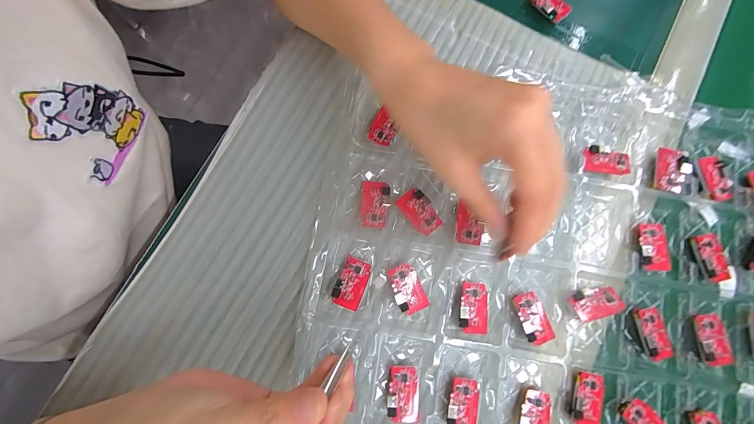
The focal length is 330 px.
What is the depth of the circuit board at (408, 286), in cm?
24.0
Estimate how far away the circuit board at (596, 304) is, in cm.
24.3
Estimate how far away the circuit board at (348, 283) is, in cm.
24.1
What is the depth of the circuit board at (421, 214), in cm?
25.1
